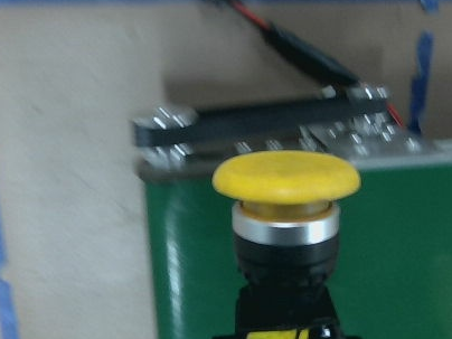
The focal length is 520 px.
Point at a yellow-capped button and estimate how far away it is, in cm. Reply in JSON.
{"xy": [285, 180], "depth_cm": 14.2}
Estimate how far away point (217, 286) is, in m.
0.24
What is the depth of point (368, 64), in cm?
29.0
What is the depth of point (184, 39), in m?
0.27
